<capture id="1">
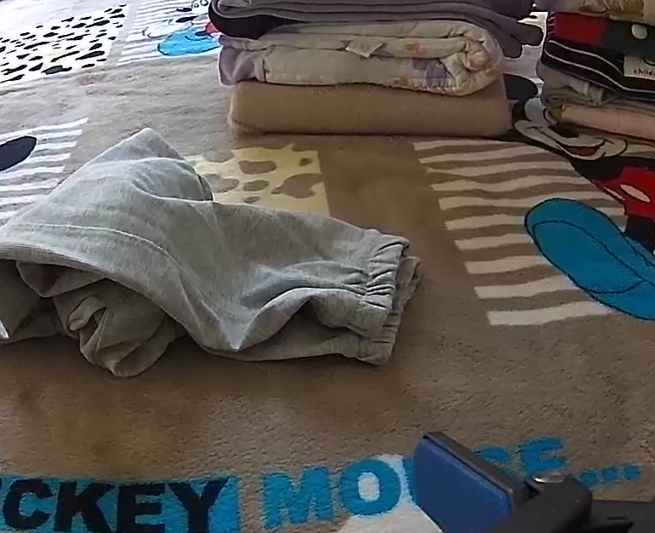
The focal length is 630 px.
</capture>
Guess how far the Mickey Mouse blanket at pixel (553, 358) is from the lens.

approximately 33.5 centimeters

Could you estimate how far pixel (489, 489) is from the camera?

approximately 9.9 centimeters

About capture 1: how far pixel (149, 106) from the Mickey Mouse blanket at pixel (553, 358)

approximately 45.7 centimeters

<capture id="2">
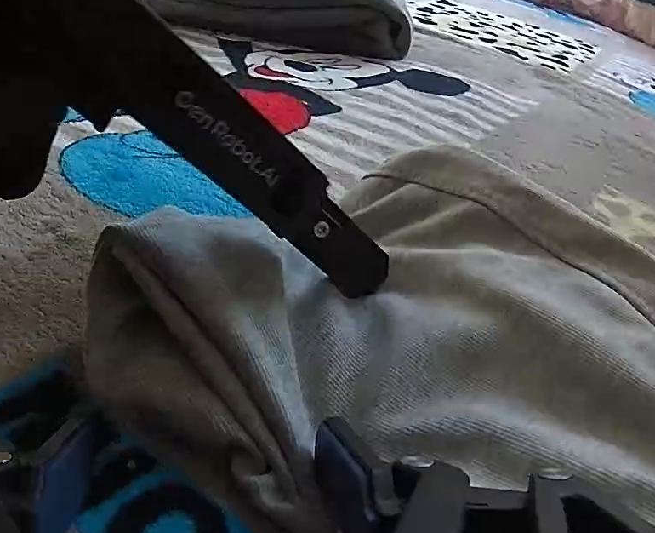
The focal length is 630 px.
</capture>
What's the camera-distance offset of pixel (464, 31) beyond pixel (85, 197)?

approximately 44.6 centimeters

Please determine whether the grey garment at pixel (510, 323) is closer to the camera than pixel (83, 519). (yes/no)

no

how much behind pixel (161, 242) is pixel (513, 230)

approximately 7.7 centimeters

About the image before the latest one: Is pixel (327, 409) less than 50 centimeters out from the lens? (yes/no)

yes

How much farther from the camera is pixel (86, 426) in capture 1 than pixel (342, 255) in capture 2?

13.3 centimeters

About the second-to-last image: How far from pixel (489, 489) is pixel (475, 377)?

approximately 23.5 centimeters

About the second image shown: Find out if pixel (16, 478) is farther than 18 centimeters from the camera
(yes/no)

no

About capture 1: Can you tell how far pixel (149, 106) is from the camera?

approximately 60.4 centimeters

